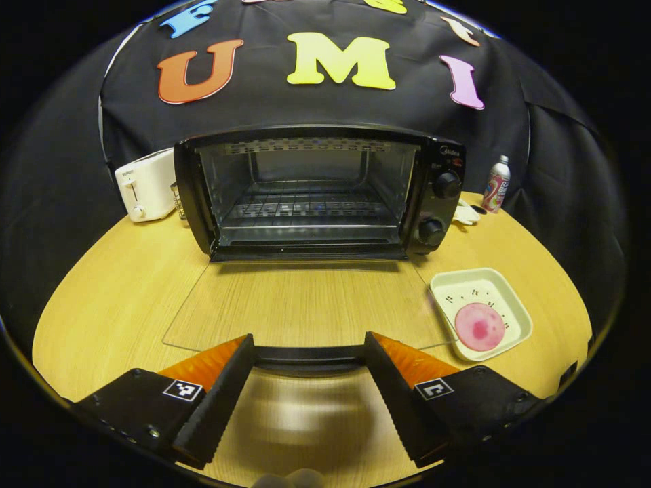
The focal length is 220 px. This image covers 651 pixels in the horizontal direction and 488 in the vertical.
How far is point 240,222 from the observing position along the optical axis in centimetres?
29.1

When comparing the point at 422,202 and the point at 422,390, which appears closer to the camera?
the point at 422,390

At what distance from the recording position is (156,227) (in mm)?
359

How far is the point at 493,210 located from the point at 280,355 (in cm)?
62.8

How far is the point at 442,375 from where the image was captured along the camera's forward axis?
77mm

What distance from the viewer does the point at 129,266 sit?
0.848 ft

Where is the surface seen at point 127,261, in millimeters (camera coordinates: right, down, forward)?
(-356, 32, 267)

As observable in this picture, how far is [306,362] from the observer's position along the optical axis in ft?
0.472

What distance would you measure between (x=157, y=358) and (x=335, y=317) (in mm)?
212

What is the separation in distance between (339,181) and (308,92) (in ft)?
1.202

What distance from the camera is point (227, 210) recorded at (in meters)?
0.286

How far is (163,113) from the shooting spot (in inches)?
16.27

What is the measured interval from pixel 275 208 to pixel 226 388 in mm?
303

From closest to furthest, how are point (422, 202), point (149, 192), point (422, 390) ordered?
point (422, 390)
point (422, 202)
point (149, 192)

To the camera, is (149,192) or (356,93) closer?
(149,192)

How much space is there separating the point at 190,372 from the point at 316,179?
0.436 meters

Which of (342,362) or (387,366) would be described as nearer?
(387,366)

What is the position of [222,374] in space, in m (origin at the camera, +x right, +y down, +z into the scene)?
(-0.051, 0.075, 0.081)

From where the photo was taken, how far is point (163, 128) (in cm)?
44.7

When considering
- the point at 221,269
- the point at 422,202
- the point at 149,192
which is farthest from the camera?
the point at 149,192

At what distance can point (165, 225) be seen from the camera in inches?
14.43

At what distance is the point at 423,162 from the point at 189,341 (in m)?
0.338

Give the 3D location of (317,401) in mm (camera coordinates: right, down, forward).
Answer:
(-5, 154, 139)
